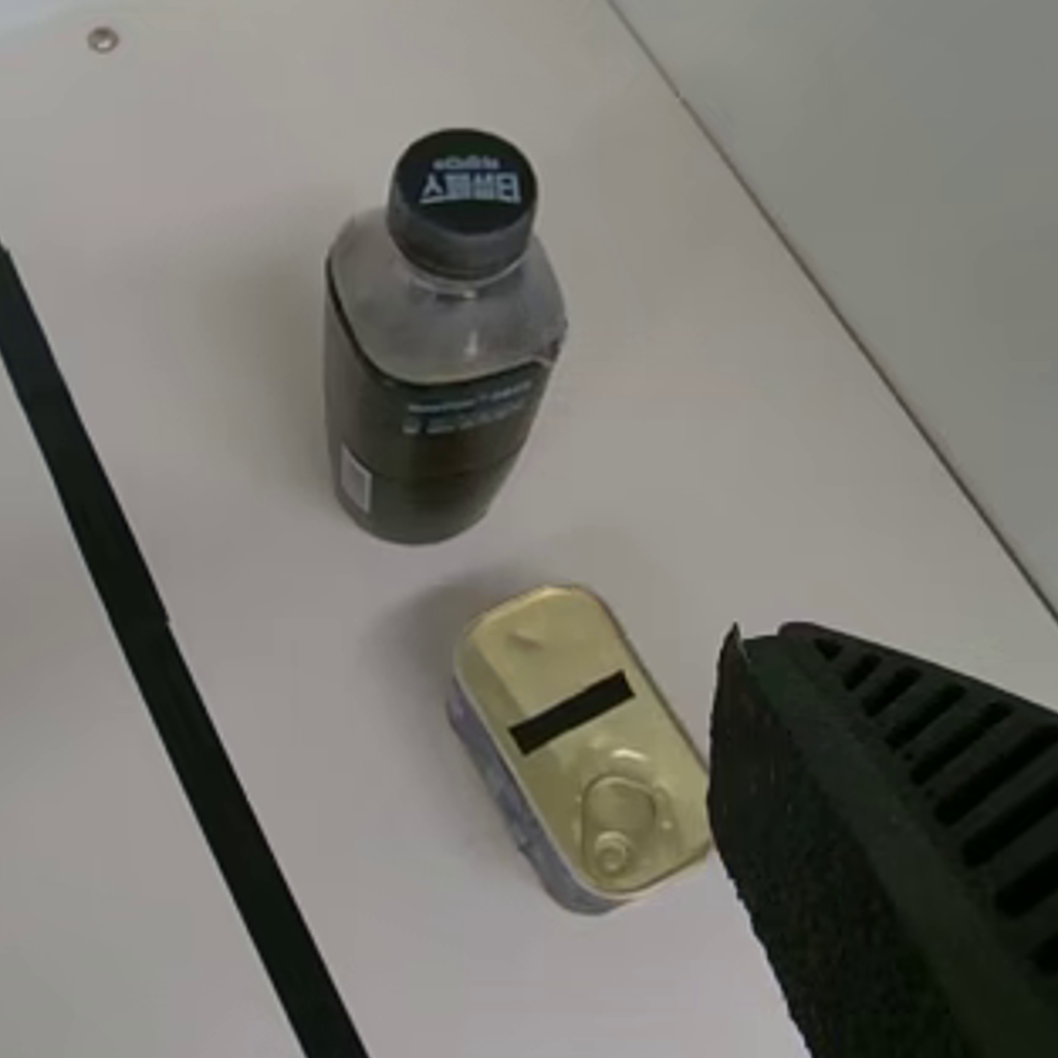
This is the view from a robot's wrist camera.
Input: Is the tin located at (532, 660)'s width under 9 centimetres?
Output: Yes
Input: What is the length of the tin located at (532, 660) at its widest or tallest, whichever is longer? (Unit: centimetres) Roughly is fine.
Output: 10 centimetres
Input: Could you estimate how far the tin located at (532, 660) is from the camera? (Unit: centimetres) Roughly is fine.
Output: 43 centimetres
